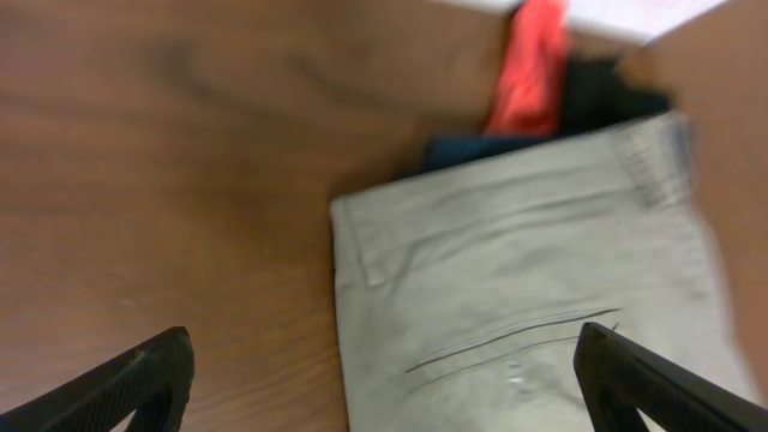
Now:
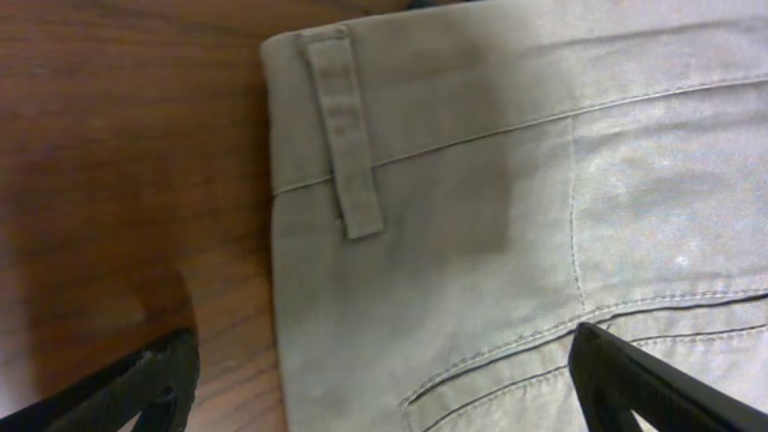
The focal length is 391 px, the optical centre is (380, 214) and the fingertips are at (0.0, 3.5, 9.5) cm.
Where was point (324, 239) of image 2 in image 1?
[358, 289]
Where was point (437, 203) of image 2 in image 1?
[416, 271]
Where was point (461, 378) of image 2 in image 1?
[433, 363]
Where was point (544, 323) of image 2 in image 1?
[479, 333]
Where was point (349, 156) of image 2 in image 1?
[369, 251]
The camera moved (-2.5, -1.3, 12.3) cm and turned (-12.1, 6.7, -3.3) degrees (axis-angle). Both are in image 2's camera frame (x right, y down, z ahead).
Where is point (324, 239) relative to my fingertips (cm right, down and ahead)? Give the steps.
In image 1: (358, 289)
Lens distortion: small, but there's too little parallax to triangulate reliably
Depth by eye ≈ 11.5 cm
Right of the camera = (x - centre x) × depth / focal length = (324 - 380) × 11.5 / 391 = -1.6 cm
Down from the camera = (y - centre y) × depth / focal length = (239 - 214) × 11.5 / 391 = 0.7 cm
Offset = (right, down, depth) - fingertips = (-1.6, 0.7, 11.5) - (0.0, 3.5, 9.5) = (-1.6, -2.8, 2.0) cm
Would the fingertips close on that exact spot? no
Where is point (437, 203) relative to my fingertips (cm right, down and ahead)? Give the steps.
In image 1: (416, 271)
Lens distortion: small
Corrected for the turn = (416, 271) rotated by (12.1, -6.7, 3.3) degrees = (369, 189)
Parallax in x = 369 - 437 = -68 px
Pixels from centre = 369 - 380 = -11 px
Depth = (focal length × move right - pixels from centre × move ahead) / parallax = (391 × (-2.5) - (-11) × 12.3) / (-68) = (-977.5 - (-135.3)) / (-68) = -842.2 / (-68) = 12.4 cm
Right of the camera = (x - centre x) × depth / focal length = (437 - 380) × 12.4 / 391 = 1.8 cm
Down from the camera = (y - centre y) × depth / focal length = (203 - 214) × 12.4 / 391 = -0.3 cm
Offset = (right, down, depth) - fingertips = (1.8, -0.3, 12.4) - (0.0, 3.5, 9.5) = (1.8, -3.8, 2.9) cm
Would the fingertips close on that exact spot? no
